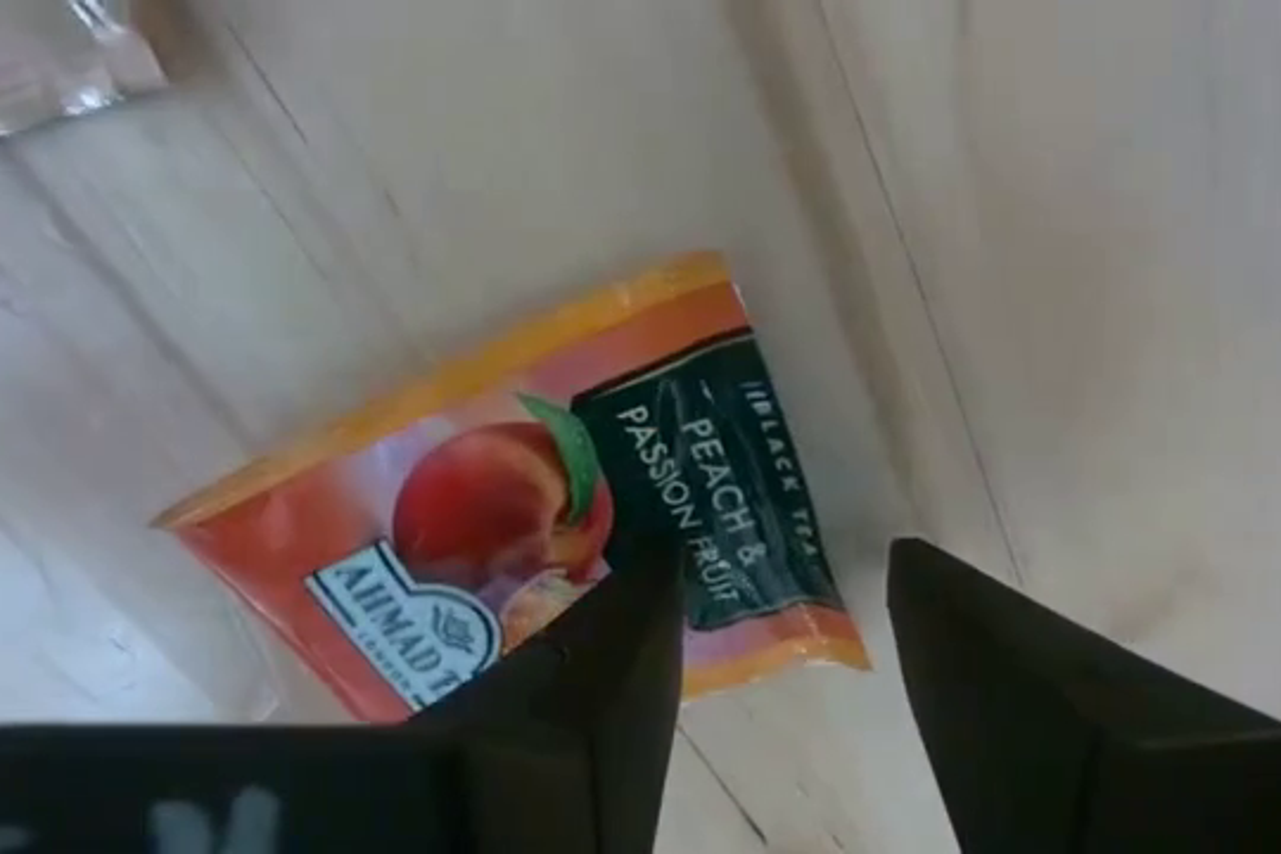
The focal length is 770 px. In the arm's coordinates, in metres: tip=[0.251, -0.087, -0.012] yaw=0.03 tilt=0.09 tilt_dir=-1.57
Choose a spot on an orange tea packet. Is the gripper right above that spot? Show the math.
Orange tea packet: pixel (423, 530)
Going straight down, the gripper lands at: (789, 562)
Offset right in the picture ≈ -0.050 m
Offset up in the picture ≈ 0.007 m
Picture right, in the arm's axes = (cos(yaw), sin(yaw)) = (cos(0.03), sin(0.03)) = (1.000, 0.030)
Picture up, in the arm's axes = (-sin(yaw), cos(yaw)) = (-0.030, 1.000)
Move = offset right · picture right + offset up · picture up = -0.050 · (1.000, 0.030) + 0.007 · (-0.030, 1.000) = (-0.050, 0.005) m
New position = tip + move = (0.251, -0.087) + (-0.050, 0.005) = (0.201, -0.082) m
Distance to move = √((-0.050)² + 0.005²) = 0.050 m
Lined up (within 0.02 m)? 0.050 ≥ 0.02, so no
